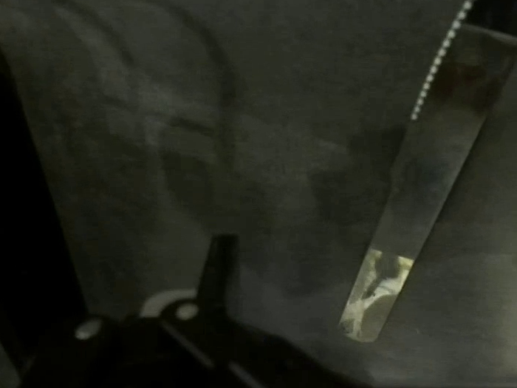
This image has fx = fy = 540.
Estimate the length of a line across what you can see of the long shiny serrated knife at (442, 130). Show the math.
Actual size: about 1.9 cm
Edges: (411, 115), (473, 145)
Apparent size = sqrt((473 - 411)^2 + (145 - 115)^2) = 69 px
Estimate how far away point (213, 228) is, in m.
0.207
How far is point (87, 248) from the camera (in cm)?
24.1
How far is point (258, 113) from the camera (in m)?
0.163
